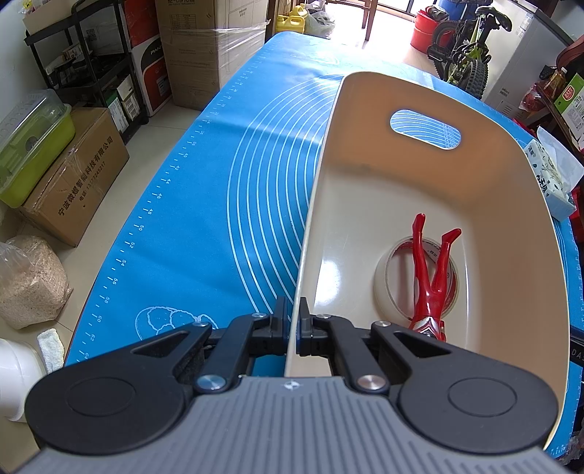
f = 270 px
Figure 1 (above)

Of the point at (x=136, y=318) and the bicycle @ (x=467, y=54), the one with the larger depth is the bicycle @ (x=467, y=54).
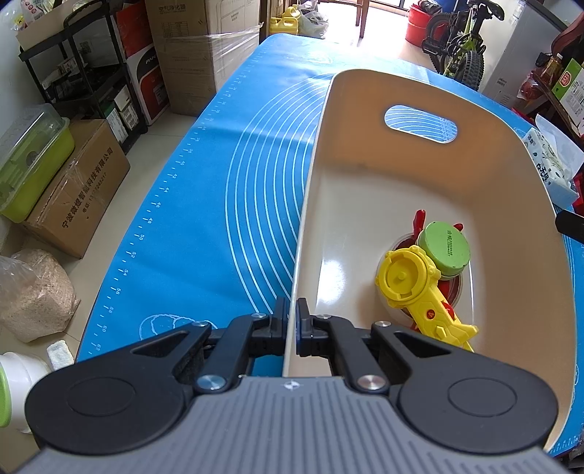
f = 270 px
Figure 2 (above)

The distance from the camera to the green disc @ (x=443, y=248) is 18.9 cm.
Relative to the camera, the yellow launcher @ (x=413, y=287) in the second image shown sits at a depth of 17.5 cm.
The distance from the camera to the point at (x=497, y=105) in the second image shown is 41.9 cm.
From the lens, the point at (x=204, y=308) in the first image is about 21.3 cm away.
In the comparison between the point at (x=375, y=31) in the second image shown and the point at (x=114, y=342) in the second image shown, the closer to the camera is the point at (x=114, y=342) in the second image shown.
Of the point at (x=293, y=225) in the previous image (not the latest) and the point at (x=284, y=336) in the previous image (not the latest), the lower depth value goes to the point at (x=284, y=336) in the previous image (not the latest).
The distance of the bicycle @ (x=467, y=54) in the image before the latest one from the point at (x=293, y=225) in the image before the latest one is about 96.6 cm.
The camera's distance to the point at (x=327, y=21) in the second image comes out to 125.3 cm.
